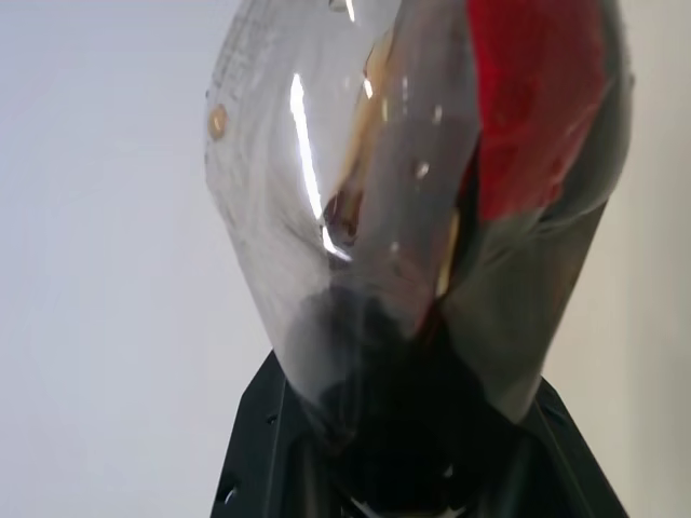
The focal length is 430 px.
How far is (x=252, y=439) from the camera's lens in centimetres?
6.3

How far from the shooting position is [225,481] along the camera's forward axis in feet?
0.190

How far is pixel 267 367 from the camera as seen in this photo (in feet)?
0.240

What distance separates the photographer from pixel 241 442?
0.063 m

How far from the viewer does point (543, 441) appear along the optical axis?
0.220 feet

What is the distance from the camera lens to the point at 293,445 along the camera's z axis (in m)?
0.063

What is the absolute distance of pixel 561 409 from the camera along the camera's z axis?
0.250ft

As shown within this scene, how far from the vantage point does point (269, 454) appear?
0.061 metres
